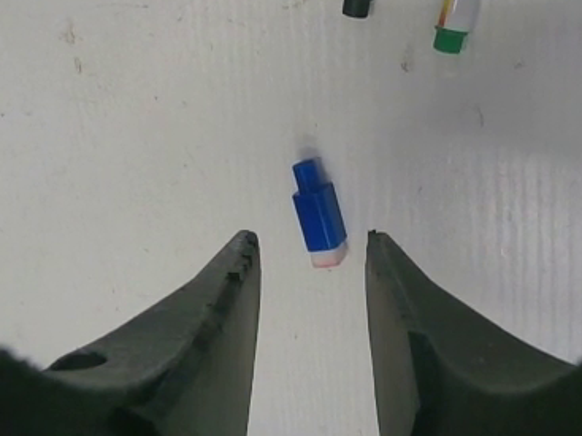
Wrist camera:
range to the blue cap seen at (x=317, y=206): 0.226 meters
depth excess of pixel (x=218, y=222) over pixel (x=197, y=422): 0.190 meters
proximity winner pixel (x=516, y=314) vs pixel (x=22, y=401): pixel (x=22, y=401)
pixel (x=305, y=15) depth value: 0.212 meters
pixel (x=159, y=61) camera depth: 0.246 meters
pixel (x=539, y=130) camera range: 0.192 meters
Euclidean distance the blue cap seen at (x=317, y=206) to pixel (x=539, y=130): 0.081 meters
